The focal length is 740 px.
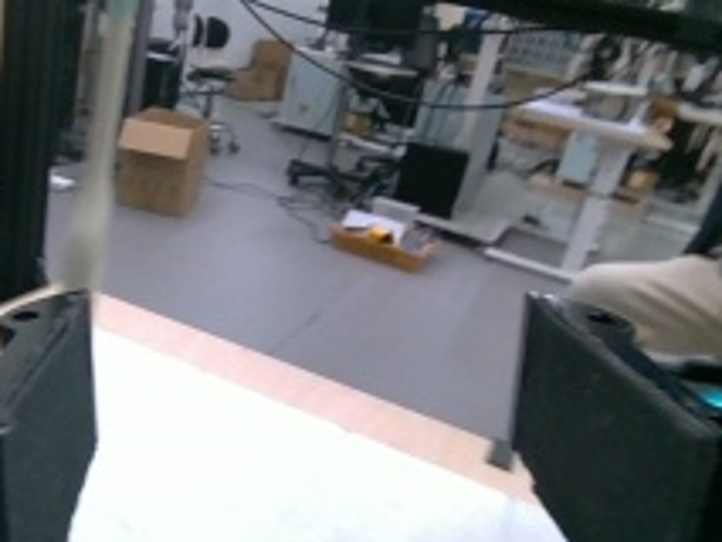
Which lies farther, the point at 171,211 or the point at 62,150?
the point at 62,150

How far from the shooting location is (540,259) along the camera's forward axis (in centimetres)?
350.1

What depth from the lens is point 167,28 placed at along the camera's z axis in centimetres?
367.1

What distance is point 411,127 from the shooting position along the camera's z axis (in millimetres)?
3909

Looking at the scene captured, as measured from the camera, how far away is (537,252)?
3561mm

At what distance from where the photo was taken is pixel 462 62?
152.16 inches

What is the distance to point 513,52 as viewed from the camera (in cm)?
378.9

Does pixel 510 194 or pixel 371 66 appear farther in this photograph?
pixel 510 194

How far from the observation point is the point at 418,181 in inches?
137.87

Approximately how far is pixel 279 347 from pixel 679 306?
1.004 metres

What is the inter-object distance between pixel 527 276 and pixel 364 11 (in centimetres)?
135.4

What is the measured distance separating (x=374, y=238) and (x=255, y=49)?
252.6cm

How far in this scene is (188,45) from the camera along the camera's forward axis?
3.764 metres

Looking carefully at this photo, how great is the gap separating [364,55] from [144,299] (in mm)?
2190

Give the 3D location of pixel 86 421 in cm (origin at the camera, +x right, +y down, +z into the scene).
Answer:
(-3.5, 1.9, 9.0)

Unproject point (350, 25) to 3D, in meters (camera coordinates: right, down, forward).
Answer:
(-0.060, -1.134, 3.502)

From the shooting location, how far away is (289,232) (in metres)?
3.051

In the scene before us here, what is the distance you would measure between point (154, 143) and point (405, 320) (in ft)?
3.938

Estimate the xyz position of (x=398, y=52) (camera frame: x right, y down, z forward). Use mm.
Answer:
(170, -1094, 3837)

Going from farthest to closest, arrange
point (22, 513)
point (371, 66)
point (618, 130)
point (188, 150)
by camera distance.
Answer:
point (371, 66)
point (618, 130)
point (188, 150)
point (22, 513)

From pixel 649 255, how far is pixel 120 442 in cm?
353.9

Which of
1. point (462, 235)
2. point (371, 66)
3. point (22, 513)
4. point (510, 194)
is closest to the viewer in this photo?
point (22, 513)

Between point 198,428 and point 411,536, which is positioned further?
point 198,428
